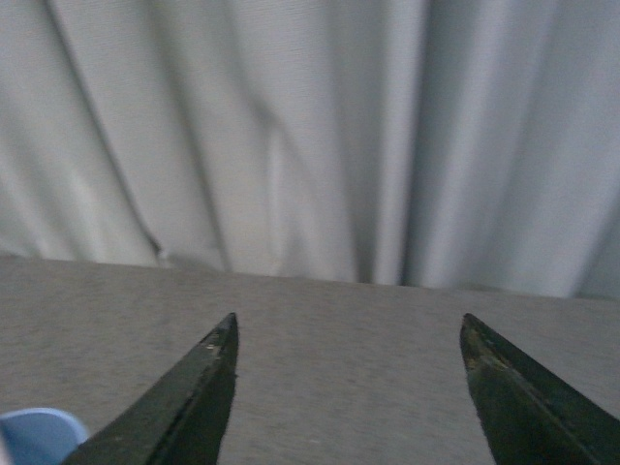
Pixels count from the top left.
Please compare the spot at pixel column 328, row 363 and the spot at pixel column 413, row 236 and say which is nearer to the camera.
The spot at pixel column 328, row 363.
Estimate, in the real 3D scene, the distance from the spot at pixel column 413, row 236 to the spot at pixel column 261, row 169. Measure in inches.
Roughly 7.4 inches.
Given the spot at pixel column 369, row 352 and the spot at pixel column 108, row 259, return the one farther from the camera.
The spot at pixel column 108, row 259.
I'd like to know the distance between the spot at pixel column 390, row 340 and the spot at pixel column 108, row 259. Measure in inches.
Roughly 14.0 inches.
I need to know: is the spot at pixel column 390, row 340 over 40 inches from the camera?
Nope.
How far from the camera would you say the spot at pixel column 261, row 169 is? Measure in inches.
Roughly 15.8 inches.
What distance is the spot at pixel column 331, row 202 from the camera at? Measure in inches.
Roughly 16.3 inches.
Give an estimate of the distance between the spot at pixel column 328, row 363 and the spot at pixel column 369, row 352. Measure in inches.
Roughly 1.7 inches.
